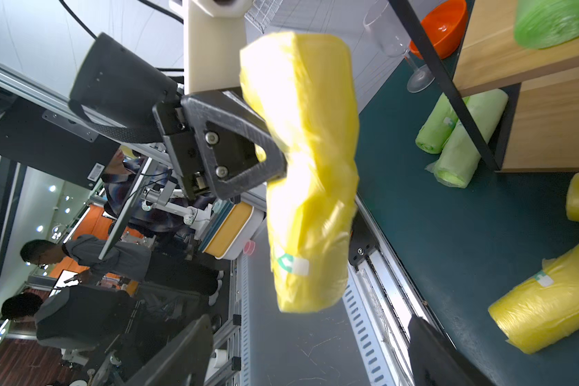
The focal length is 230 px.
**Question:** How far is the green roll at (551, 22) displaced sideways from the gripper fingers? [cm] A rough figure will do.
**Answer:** 17cm right, roughly.

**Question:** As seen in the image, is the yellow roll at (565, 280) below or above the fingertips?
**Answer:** In the image, the yellow roll at (565, 280) is above the fingertips.

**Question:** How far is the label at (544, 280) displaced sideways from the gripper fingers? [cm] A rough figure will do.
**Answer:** 23cm right, roughly.

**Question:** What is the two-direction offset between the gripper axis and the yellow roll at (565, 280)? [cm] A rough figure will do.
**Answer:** Move 24cm right and 7cm down.

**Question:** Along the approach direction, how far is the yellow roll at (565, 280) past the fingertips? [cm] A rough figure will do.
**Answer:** 10cm.

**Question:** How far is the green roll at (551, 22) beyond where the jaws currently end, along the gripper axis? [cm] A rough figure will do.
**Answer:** Around 14cm to go.

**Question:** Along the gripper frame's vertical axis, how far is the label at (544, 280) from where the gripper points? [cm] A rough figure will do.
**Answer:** You'd move 8cm down.

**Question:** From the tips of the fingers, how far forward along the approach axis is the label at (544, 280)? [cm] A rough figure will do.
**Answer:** Roughly 11cm ahead of the tips.

